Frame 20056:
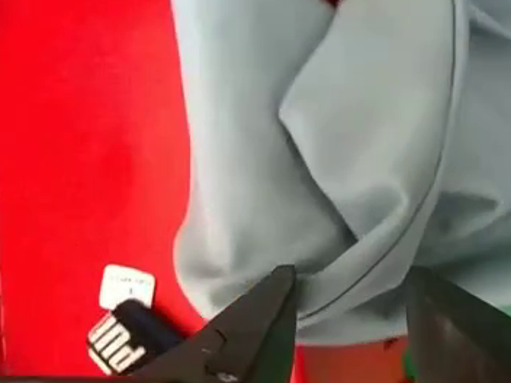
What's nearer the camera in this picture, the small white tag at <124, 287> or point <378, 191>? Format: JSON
{"value": "point <378, 191>"}
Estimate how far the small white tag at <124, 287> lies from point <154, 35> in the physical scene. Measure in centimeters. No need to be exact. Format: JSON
{"value_cm": 21}
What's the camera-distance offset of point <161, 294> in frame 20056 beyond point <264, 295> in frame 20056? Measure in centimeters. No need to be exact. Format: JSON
{"value_cm": 29}
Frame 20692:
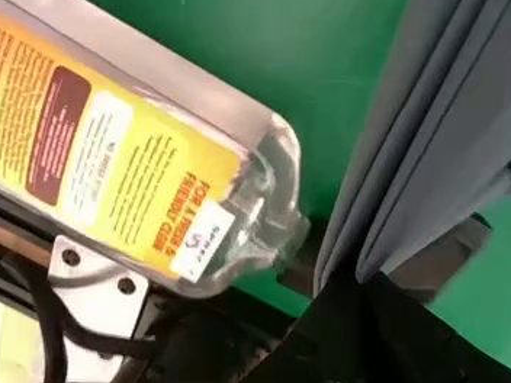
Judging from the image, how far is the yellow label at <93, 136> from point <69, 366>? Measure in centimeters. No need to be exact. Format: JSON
{"value_cm": 16}
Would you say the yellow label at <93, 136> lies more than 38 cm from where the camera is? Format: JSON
{"value": false}
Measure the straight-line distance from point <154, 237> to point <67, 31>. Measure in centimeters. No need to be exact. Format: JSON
{"value_cm": 8}
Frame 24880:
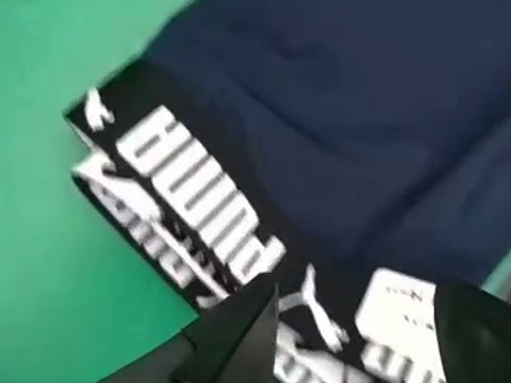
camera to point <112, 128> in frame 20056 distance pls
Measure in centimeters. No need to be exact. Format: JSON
{"value_cm": 42}
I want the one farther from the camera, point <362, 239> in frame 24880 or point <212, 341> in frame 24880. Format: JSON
{"value": "point <362, 239> in frame 24880"}
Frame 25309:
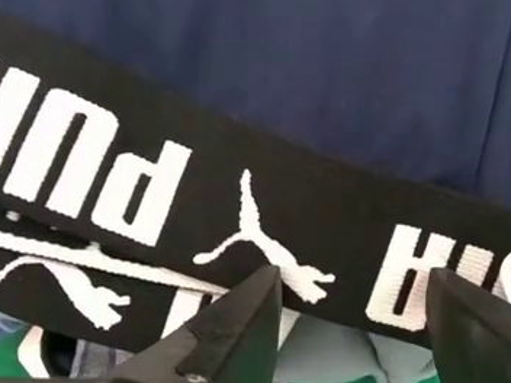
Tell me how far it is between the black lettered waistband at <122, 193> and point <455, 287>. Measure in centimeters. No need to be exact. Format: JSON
{"value_cm": 8}
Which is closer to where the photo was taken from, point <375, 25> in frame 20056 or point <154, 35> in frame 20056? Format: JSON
{"value": "point <375, 25> in frame 20056"}
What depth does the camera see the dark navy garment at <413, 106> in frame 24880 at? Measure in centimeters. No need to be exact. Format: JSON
{"value_cm": 24}
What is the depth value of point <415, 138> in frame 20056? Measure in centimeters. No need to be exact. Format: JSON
{"value_cm": 12}
